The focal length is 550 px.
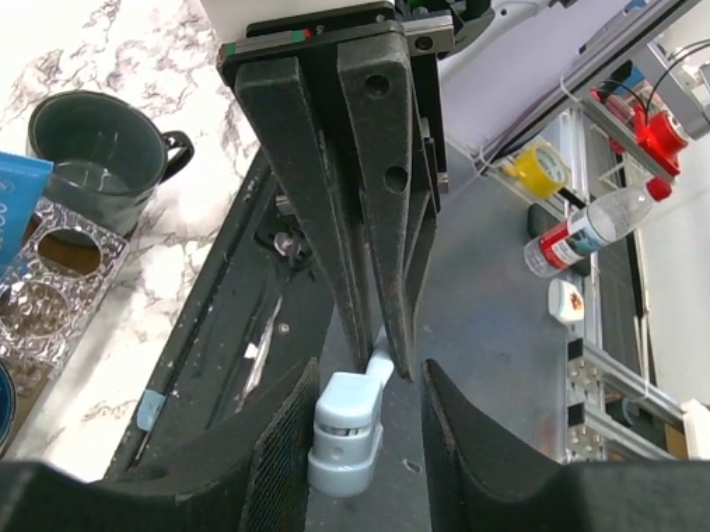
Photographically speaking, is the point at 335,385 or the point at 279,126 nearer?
the point at 335,385

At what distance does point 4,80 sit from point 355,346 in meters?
0.481

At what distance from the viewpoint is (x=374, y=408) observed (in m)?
0.126

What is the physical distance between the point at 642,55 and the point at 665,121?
70.1 cm

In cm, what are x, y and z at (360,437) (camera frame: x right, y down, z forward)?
(0.1, 3.8, 12.0)

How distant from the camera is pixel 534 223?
0.893m

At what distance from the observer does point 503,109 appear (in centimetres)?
83.8

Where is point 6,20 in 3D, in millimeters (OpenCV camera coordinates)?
(-326, -230, 551)

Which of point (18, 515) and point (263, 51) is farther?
point (263, 51)

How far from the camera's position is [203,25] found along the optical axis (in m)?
0.695

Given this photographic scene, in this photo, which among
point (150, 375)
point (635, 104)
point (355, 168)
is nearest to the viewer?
point (355, 168)

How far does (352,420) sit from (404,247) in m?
0.098

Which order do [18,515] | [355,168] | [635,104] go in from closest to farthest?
1. [18,515]
2. [355,168]
3. [635,104]

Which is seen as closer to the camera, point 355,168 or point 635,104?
point 355,168

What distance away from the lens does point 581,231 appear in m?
0.766

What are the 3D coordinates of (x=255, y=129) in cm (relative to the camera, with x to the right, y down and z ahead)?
(-3.2, -4.5, 18.6)

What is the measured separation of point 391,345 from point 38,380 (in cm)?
30.7

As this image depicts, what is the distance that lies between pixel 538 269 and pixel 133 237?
58.6 centimetres

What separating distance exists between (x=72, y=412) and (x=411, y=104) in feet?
1.236

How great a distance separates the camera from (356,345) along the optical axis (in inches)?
8.41

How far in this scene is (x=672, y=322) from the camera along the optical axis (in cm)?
243.2

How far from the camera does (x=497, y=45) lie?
30.49 inches

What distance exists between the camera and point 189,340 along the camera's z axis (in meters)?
0.503
